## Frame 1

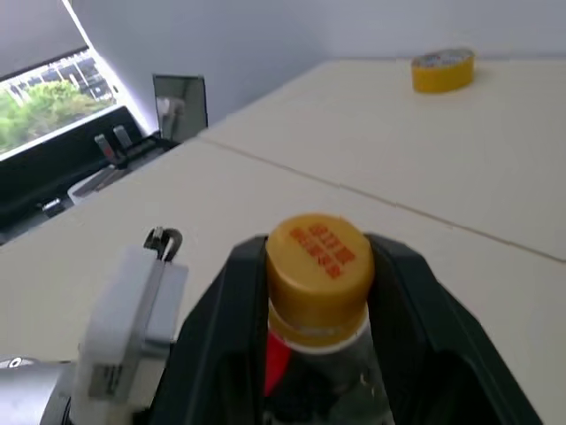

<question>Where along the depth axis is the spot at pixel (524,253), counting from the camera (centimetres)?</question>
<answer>24.7</answer>
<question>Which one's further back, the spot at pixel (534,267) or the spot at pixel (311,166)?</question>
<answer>spot at pixel (311,166)</answer>
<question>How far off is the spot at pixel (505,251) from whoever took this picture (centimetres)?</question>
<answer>25.3</answer>
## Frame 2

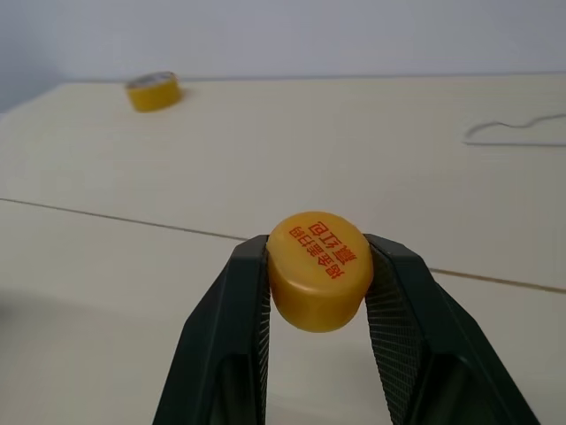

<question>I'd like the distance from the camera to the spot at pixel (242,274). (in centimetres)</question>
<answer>7.3</answer>
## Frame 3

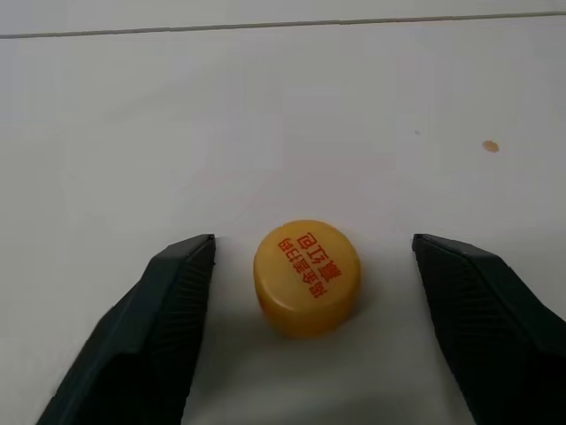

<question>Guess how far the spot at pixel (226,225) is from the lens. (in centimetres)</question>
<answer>10.9</answer>
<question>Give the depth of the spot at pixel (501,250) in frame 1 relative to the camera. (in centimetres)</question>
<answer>25.6</answer>
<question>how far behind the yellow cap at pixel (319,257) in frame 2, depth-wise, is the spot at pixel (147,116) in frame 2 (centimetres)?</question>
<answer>46.8</answer>
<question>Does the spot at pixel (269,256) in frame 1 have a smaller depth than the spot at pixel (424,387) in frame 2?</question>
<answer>no</answer>
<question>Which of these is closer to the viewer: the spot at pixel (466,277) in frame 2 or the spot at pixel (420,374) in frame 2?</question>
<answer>spot at pixel (420,374) in frame 2</answer>
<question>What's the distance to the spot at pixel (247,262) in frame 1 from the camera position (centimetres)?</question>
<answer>7.8</answer>
